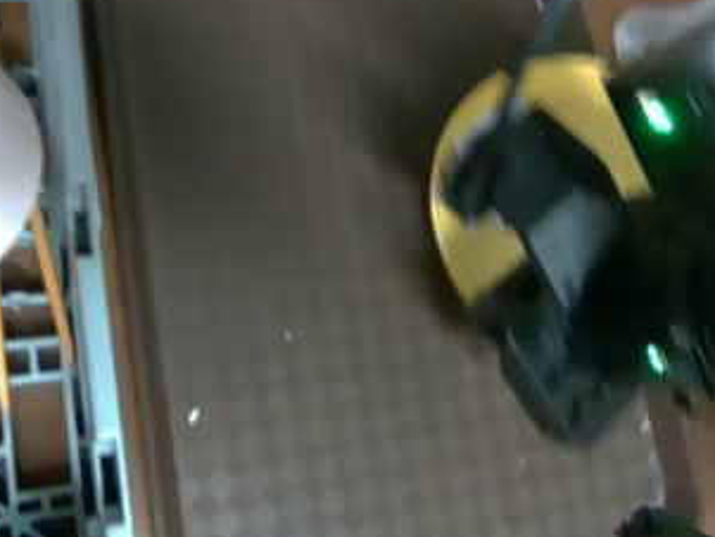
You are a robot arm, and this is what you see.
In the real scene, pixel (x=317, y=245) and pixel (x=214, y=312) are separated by 6.7 centimetres, point to point.
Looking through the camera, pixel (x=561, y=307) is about 30.6 centimetres away.
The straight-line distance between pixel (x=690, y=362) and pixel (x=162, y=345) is 22.7 centimetres.
